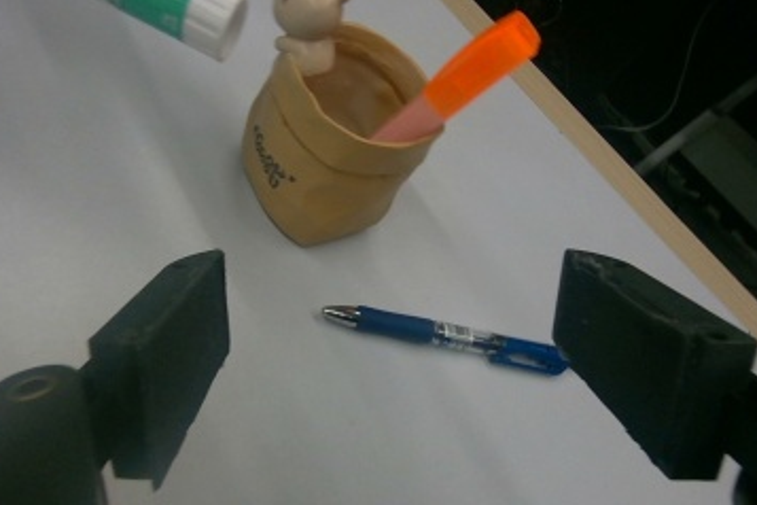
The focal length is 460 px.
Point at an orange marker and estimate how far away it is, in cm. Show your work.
Position in the image: (503, 45)
Opposite edges: (442, 68), (467, 102)
Size in pixels = √((467 − 442)² + (102 − 68)²) = 42 px
Actual size ≈ 1.5 cm
Distance from the camera = focal length × actual size / size in pixels = 460 × 1.5 / 42 = 16.4 cm
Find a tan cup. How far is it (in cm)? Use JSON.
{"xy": [325, 175], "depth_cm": 18.6}
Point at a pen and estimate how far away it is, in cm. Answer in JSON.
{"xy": [529, 355], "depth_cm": 23.3}
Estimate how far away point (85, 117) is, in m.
0.22
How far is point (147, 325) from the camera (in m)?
0.07
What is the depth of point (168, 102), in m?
0.25
